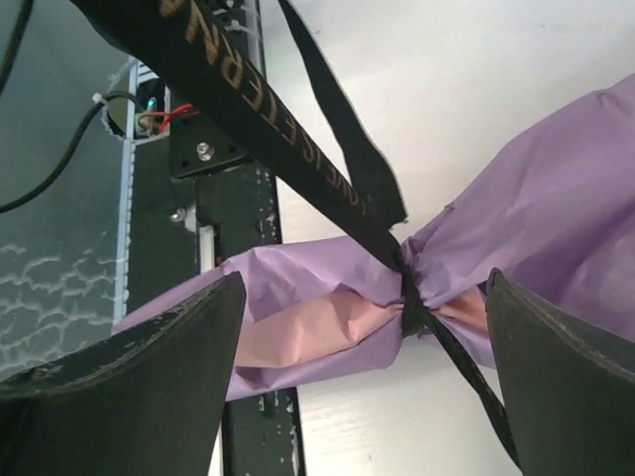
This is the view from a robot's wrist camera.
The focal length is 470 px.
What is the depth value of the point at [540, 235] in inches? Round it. ~8in
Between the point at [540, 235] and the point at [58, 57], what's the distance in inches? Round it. ~19in
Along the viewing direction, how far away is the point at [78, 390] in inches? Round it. ~3in
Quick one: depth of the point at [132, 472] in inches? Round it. ~3in
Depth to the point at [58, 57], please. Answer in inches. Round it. ~19in
